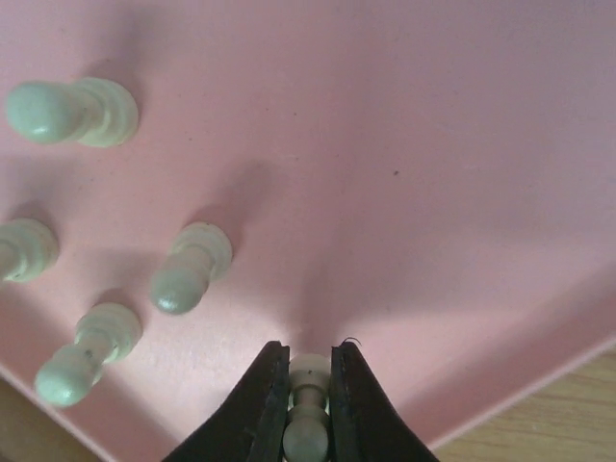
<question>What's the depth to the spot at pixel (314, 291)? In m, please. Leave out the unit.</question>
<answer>0.105</answer>
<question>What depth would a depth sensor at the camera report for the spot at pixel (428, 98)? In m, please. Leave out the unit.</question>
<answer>0.091</answer>
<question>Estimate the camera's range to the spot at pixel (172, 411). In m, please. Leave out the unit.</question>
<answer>0.117</answer>
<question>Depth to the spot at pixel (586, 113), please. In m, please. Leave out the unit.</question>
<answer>0.092</answer>
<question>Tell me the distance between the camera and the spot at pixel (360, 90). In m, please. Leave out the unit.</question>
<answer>0.091</answer>
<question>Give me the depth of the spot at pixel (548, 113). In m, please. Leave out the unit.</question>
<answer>0.092</answer>
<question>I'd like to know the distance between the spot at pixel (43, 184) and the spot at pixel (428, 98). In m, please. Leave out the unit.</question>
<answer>0.100</answer>
